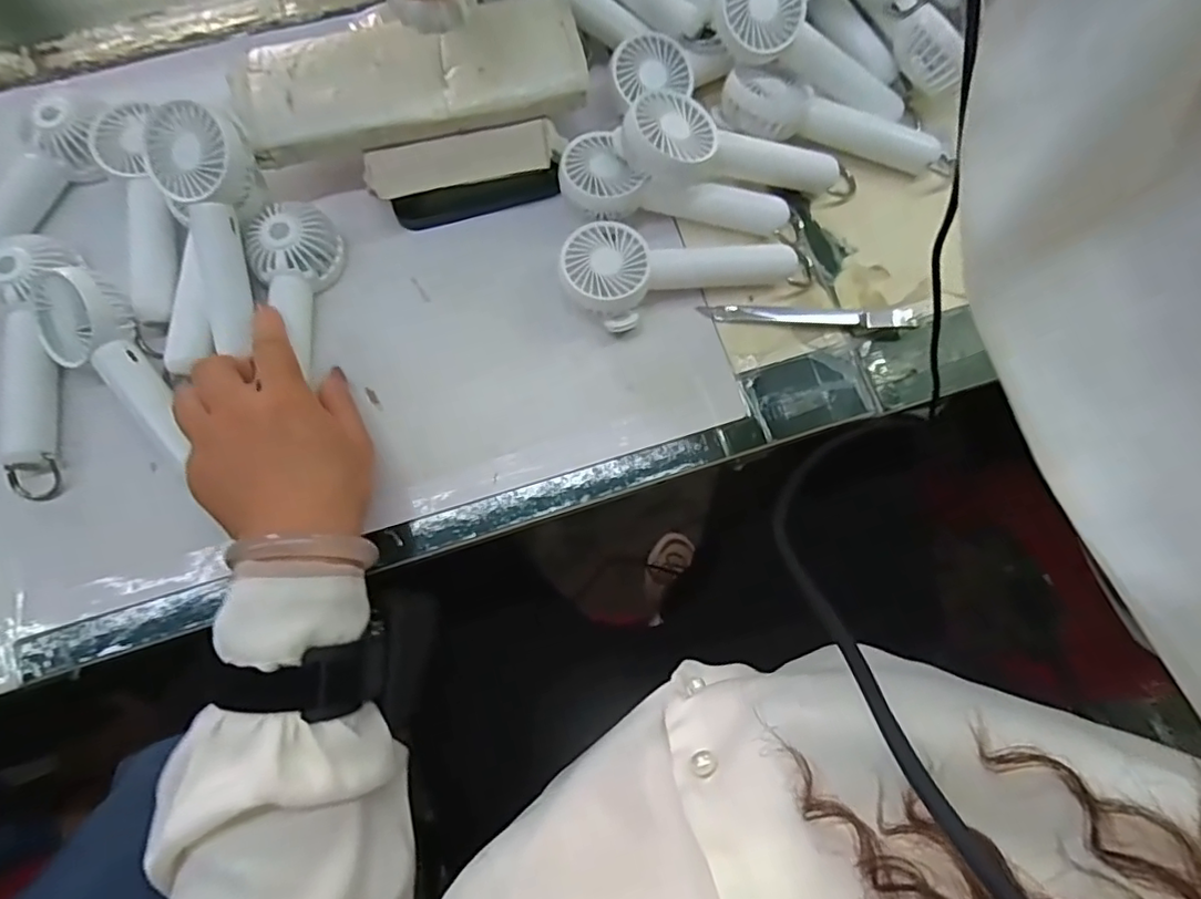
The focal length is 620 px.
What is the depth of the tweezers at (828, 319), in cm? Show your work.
Edge pixels: (707, 317), (928, 316)
Actual span across the view ≈ 14.3 cm
Apparent span = sqrt((928 - 707)^2 + (317 - 316)^2) = 221 px
Depth = focal length * actual span / apparent span = 620 * 14.3 / 221 = 40.1 cm
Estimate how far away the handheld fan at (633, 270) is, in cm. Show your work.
Edge pixels: (562, 244), (798, 276)
Actual span across the view ≈ 15.4 cm
Apparent span = sqrt((798 - 562)^2 + (276 - 244)^2) = 238 px
Depth = focal length * actual span / apparent span = 620 * 15.4 / 238 = 40.1 cm
